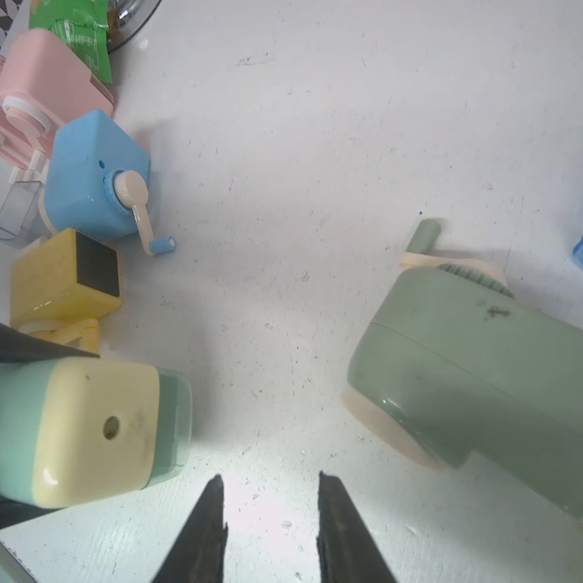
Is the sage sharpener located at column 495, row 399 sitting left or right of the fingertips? Hmm, right.
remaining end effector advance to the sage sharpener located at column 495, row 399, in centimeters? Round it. The sage sharpener located at column 495, row 399 is 2 cm ahead.
